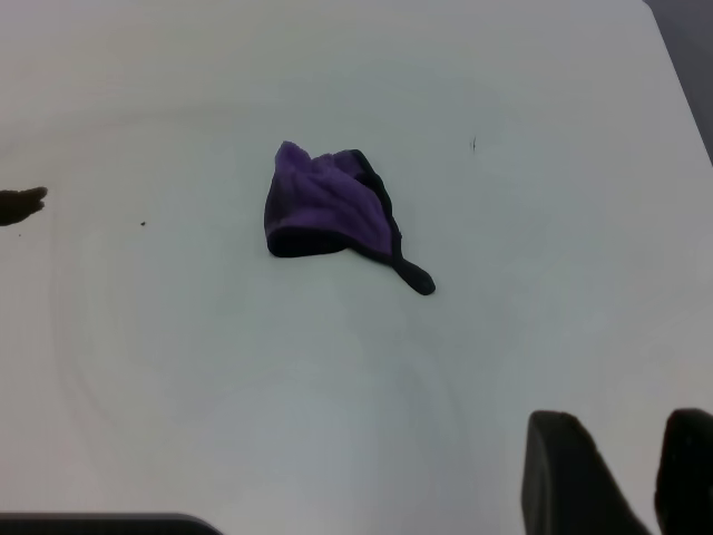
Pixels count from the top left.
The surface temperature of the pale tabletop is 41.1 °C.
[request] The spot at <506, 354> — depth (centimeters)? Roughly is fine.
[reply] Around 52 cm.
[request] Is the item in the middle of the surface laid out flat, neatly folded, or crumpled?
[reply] Crumpled
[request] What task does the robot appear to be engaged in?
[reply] Handling or wiping with a cloth
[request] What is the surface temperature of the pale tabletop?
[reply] 41.1 °C
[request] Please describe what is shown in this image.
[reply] A crumpled purple cloth with black edging lies on a pale, smooth surface, with dark gripper fingers visible at the lower right and a dark object partly in view at the left edge.
